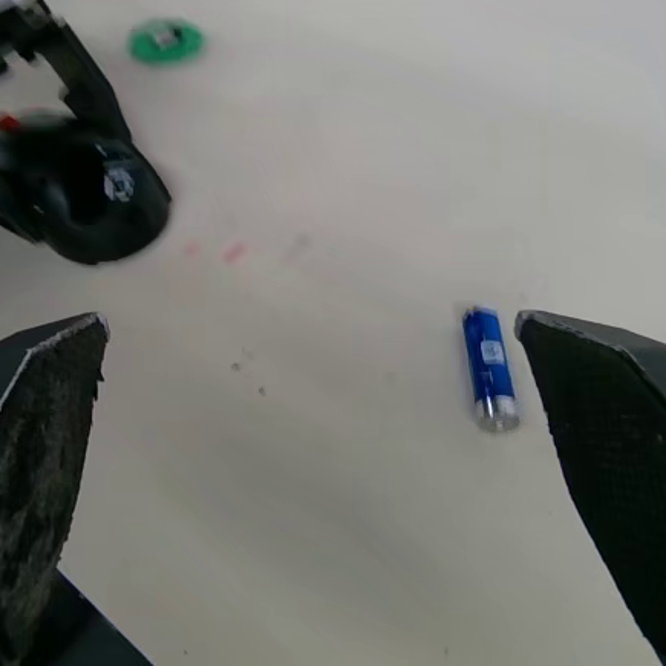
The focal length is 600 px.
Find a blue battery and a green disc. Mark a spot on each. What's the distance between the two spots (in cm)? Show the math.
Blue battery: at (496, 412), depth ≈ 19.8 cm
Green disc: at (159, 42), depth ≈ 35.1 cm
Offset in the image plane ≈ 23.1 cm
Depth offset = 35.1 - 19.8 = 15.3 cm
Total distance = √(offset in the image plane² + depth offset²) = √(23.1² + 15.3²) = 27.7 cm
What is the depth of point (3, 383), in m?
0.067
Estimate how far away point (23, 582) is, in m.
0.066
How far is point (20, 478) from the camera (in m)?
0.067
